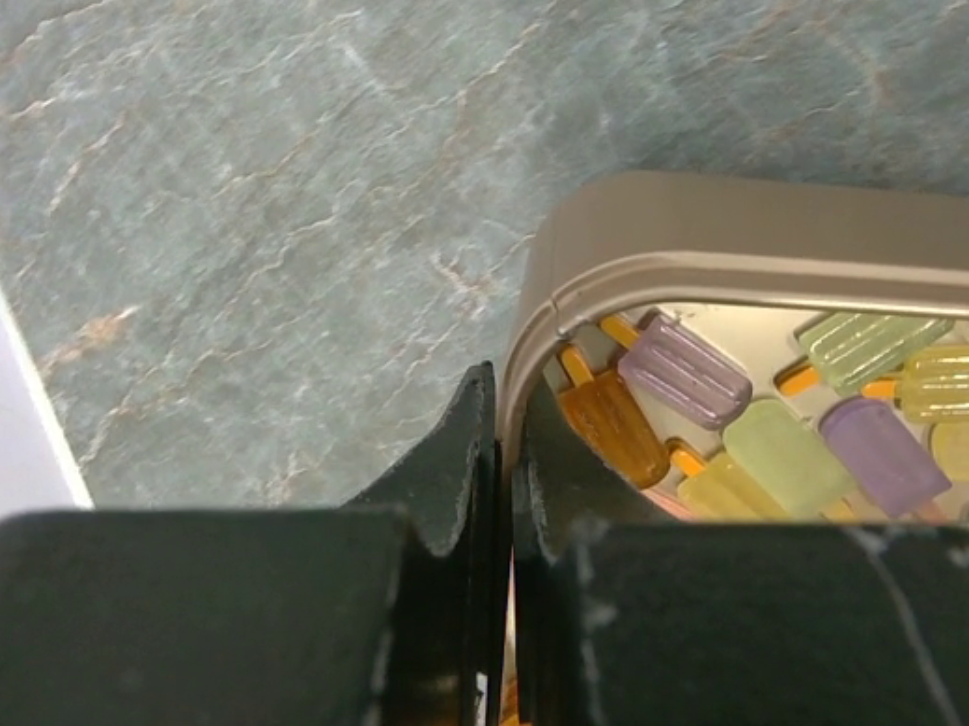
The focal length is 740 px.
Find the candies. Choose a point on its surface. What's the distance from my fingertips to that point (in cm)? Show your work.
Where the fingertips would meet: at (506, 381), depth ~ 14.9 cm
Candies: at (785, 458), depth ~ 16.4 cm
Forward = object depth - fingertip depth = 16.4 - 14.9 = 1.5 cm
Right of the fingertips ~ 6.2 cm
Down from the fingertips ~ 1.9 cm
Total distance = sqrt(forward**2 + right**2 + down**2) = sqrt(1.5**2 + 6.2**2 + 1.9**2) = 6.7 cm
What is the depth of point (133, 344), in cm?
27.3
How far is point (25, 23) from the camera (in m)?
0.252
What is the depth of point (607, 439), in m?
0.161
